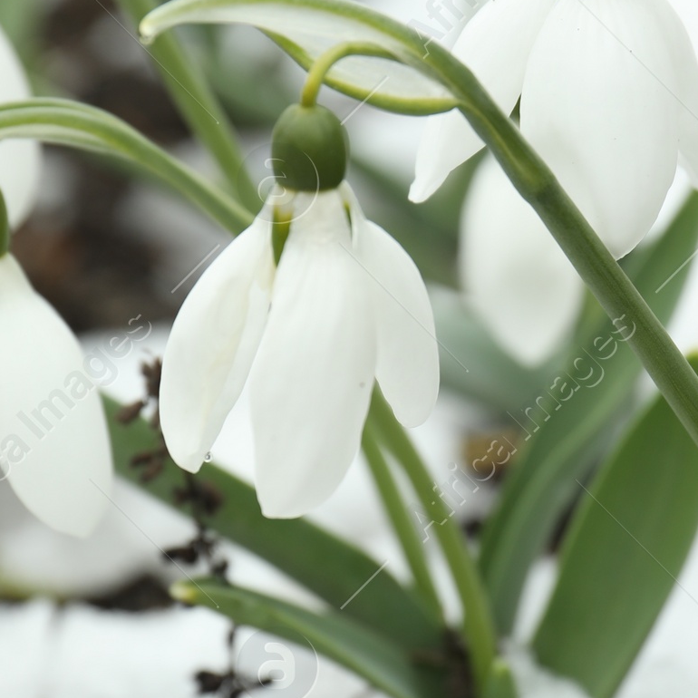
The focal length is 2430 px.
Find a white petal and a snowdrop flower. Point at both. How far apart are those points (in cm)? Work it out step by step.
White petal: pixel (314, 365), depth ≈ 20.7 cm
Snowdrop flower: pixel (572, 111), depth ≈ 21.0 cm
Difference in the image plane ≈ 3.1 cm
Depth difference = 21.0 − 20.7 = 0.3 cm
Total distance = √(difference in the image plane² + depth difference²) = √(3.1² + 0.3²) = 3.1 cm
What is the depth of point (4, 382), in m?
0.230
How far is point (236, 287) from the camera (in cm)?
21.4
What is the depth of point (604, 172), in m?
0.210
